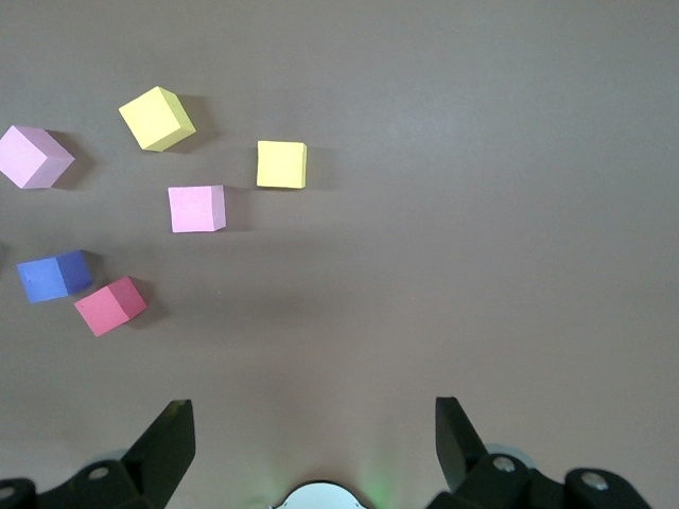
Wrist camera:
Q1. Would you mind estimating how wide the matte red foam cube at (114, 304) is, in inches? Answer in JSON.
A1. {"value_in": 2}

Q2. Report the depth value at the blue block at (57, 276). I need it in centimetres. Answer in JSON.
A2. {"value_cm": 58}

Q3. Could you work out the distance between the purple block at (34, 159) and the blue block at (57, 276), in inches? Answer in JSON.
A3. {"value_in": 6}

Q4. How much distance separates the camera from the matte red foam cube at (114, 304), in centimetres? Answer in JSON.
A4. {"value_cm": 59}

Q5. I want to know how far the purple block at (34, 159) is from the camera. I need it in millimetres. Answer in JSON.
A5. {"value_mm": 555}

